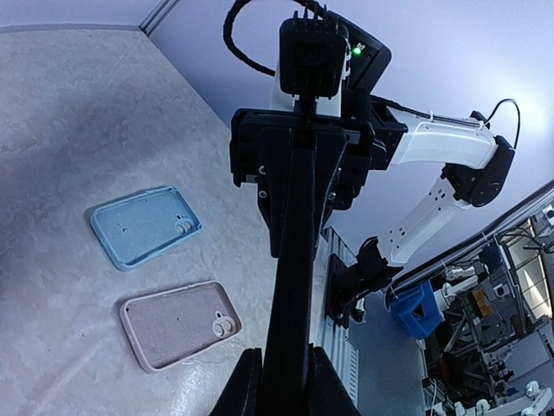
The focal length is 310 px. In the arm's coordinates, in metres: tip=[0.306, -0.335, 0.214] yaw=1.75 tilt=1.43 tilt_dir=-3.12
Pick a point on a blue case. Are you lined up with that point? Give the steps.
Blue case: at (141, 225)
Spot straight below the gripper: (94, 408)
Gap right in the picture ≈ -0.017 m (measured in the arm's xy plane; from this camera angle, the point appears right of the landing spot)
Gap up in the picture ≈ 0.210 m
Picture right, in the arm's axes = (cos(yaw), sin(yaw)) = (cos(1.75), sin(1.75)) = (-0.178, 0.984)
Picture up, in the arm's axes = (-sin(yaw), cos(yaw)) = (-0.984, -0.178)
Move = gap right · picture right + gap up · picture up = -0.017 · (-0.178, 0.984) + 0.210 · (-0.984, -0.178) = (-0.204, -0.054) m
Target = tip + move = (0.306, -0.335) + (-0.204, -0.054) = (0.102, -0.389) m
Distance to move = √((-0.204)² + (-0.054)²) = 0.211 m
Lined up (within 0.02 m)? 0.211 ≥ 0.02, so no
